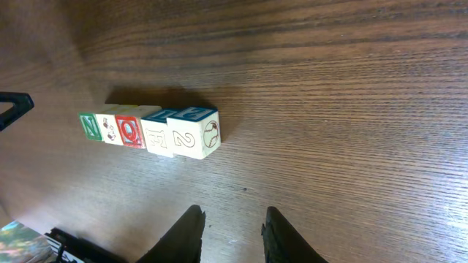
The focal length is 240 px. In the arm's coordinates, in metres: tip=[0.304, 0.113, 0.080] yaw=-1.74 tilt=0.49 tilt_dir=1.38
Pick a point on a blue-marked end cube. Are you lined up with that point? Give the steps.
Blue-marked end cube: at (194, 113)
Where the gripper would land: (293, 135)
Gap right in the picture ≈ -0.074 m
Gap up in the picture ≈ 0.008 m
Picture right, in the arm's axes = (cos(yaw), sin(yaw)) = (cos(-1.74), sin(-1.74)) = (-0.168, -0.986)
Picture up, in the arm's axes = (-sin(yaw), cos(yaw)) = (0.986, -0.168)
Move = gap right × picture right + gap up × picture up = -0.074 × (-0.168, -0.986) + 0.008 × (0.986, -0.168) = (0.020, 0.072) m
Target = tip + move = (0.304, 0.113) + (0.020, 0.072) = (0.324, 0.185) m
Length of the move = √(0.020² + 0.072²) = 0.075 m
Lined up (within 0.02 m)? 0.075 ≥ 0.02, so no
